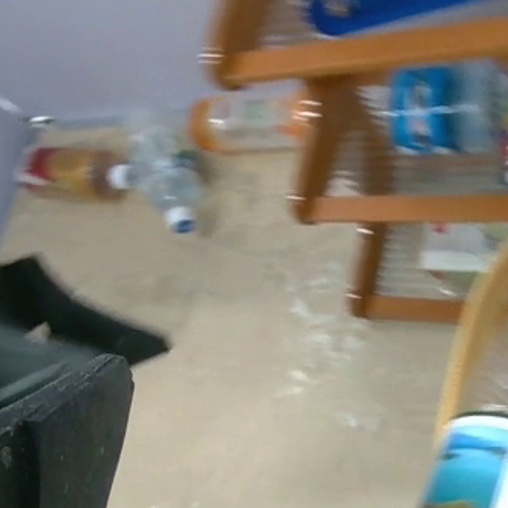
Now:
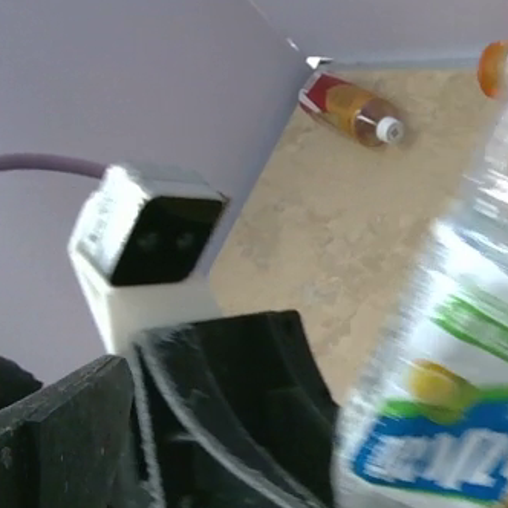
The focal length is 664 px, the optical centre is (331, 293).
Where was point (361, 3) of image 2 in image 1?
[65, 67]
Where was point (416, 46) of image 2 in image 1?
[132, 102]
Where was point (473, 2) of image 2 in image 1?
[172, 62]
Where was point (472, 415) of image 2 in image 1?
out of view
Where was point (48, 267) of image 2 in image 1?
out of view
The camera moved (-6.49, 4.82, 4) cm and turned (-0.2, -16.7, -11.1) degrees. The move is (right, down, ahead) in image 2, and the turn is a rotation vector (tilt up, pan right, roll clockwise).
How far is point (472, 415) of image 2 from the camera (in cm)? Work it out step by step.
Same point in image 1: out of view, so can't triangulate
Estimated depth ≈ 15.9 cm
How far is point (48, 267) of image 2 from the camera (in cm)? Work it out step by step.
Same point in image 1: out of view, so can't triangulate
Estimated depth ≈ 87.5 cm
